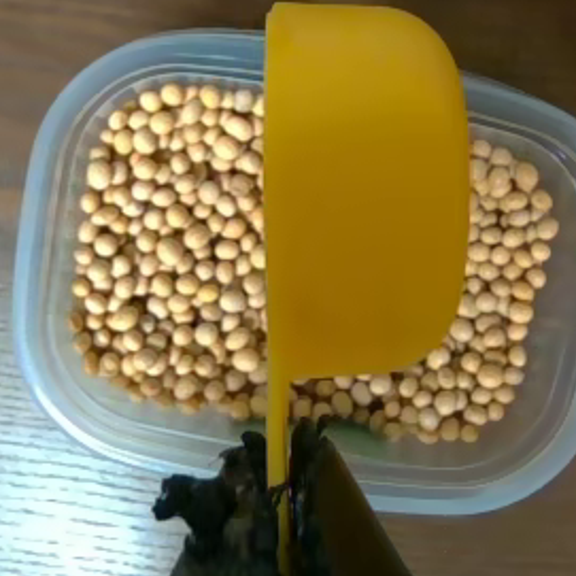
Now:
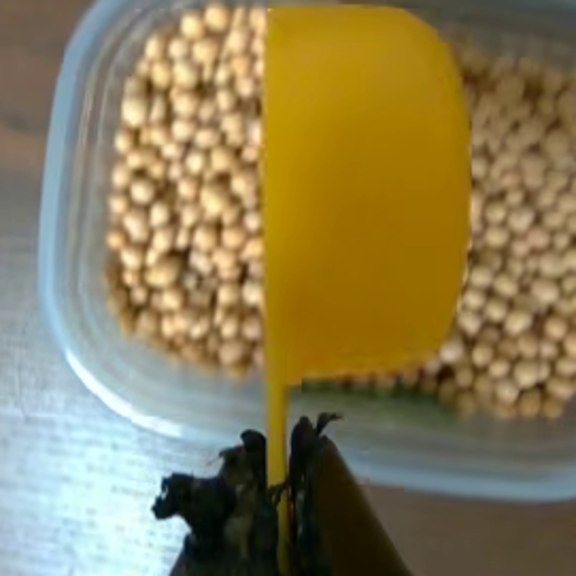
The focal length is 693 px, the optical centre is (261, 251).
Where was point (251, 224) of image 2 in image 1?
[203, 274]
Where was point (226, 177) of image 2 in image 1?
[180, 232]
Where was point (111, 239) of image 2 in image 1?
[77, 287]
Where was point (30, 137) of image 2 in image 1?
[2, 192]
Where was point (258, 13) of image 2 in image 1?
[207, 91]
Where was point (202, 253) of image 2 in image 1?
[159, 300]
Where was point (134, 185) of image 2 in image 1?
[98, 240]
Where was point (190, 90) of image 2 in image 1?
[148, 157]
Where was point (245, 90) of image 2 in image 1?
[197, 157]
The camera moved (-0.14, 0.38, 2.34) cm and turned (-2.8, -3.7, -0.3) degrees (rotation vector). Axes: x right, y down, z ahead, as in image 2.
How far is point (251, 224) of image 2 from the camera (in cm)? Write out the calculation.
Same point in image 1: (203, 274)
Lens distortion: small
Corrected for the turn = (203, 274) rotated by (2.8, 3.7, 0.3) degrees = (248, 240)
Parallax in y = 240 - 224 = 16 px
Pixels from centre = 240 - 251 = -11 px
Depth = (focal length · move down - pixels from centre · move ahead) / parallax = (693 · 0.38 - (-11) · 2.34) / 16 = (263.34 - (-25.74)) / 16 = 289.08 / 16 = 18.1 cm
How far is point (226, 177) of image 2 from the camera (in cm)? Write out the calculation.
Same point in image 1: (180, 232)
Lens distortion: small
Corrected for the turn = (180, 232) rotated by (2.8, 3.7, 0.3) degrees = (225, 198)
Parallax in y = 198 - 177 = 21 px
Pixels from centre = 198 - 251 = -53 px
Depth = (focal length · move down - pixels from centre · move ahead) / parallax = (693 · 0.38 - (-53) · 2.34) / 21 = (263.34 - (-124.02)) / 21 = 387.36 / 21 = 18.4 cm
